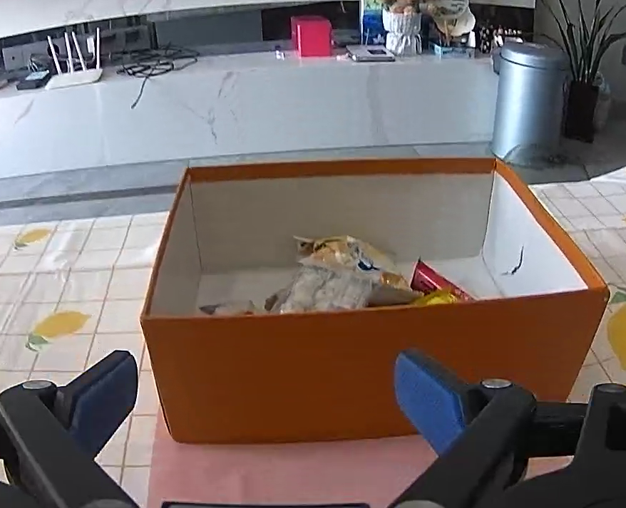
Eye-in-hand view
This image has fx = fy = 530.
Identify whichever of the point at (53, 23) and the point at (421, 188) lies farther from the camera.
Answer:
The point at (53, 23)
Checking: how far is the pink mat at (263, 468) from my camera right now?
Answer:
Around 13.0 inches
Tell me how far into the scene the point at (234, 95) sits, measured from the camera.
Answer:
Around 65.7 inches
